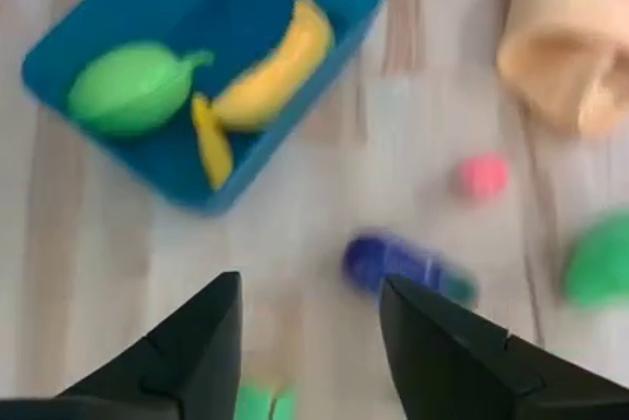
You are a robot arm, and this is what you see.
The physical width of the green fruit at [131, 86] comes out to 0.06 m.
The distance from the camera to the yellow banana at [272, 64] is 0.29 m.
